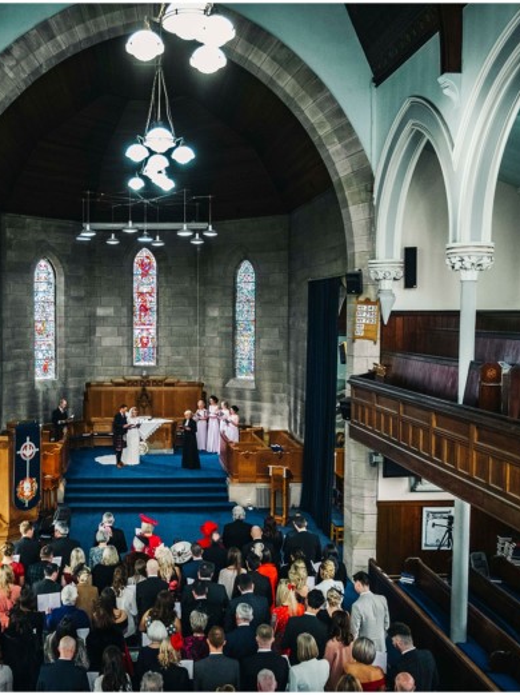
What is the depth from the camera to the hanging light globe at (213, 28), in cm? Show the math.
Edges: (197, 34), (235, 34)
True span across the line of sight ≈ 32.5 cm
Span in pixels = 235 - 197 = 38 px
Focal length ≈ 690 px
Depth = focal length × true span / span in pixels = 690 × 32.5 / 38 = 590.1 cm
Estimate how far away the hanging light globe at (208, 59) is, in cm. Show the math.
Edges: (189, 60), (227, 60)
True span across the line of sight ≈ 36.4 cm
Span in pixels = 227 - 189 = 38 px
Depth = focal length × true span / span in pixels = 690 × 36.4 / 38 = 660.9 cm
